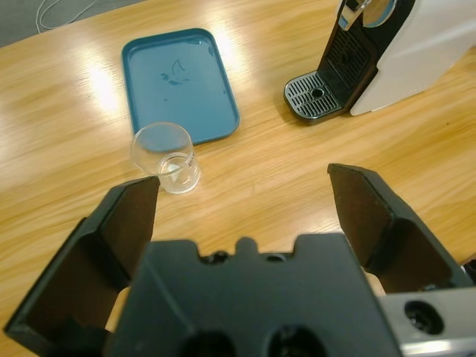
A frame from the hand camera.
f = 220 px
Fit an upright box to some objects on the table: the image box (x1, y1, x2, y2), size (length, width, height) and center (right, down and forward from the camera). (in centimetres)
clear glass cup: [131, 122, 200, 194]; [9.0, 7.7, 8.2]; [-10.0, -2.1, 30.4] cm

